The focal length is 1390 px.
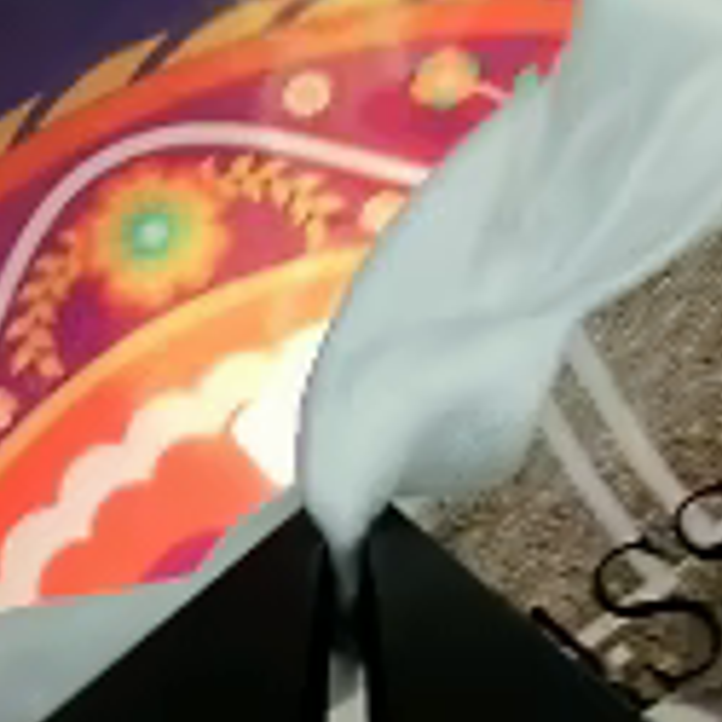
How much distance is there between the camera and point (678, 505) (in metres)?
0.50

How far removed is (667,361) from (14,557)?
0.25 m

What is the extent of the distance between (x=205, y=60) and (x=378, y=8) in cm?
7.4

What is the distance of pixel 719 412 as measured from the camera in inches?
19.77

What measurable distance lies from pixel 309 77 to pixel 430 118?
5.3 cm

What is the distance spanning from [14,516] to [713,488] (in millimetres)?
255

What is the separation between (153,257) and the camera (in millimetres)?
542

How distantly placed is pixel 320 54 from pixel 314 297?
10.5 centimetres

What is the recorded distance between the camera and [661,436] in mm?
504

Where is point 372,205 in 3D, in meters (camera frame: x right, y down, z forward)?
(0.004, -0.060, 0.534)

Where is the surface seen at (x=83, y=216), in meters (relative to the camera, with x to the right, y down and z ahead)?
(-0.111, -0.058, 0.553)

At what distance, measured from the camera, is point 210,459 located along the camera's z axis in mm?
510

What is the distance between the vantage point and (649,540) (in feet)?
1.63

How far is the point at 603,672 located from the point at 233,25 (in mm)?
294

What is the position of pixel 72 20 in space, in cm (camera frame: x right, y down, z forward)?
(-12.3, -14.5, 58.4)

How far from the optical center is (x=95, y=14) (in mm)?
582

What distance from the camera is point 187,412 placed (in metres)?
0.52

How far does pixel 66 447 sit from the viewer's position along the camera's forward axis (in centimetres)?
52.2
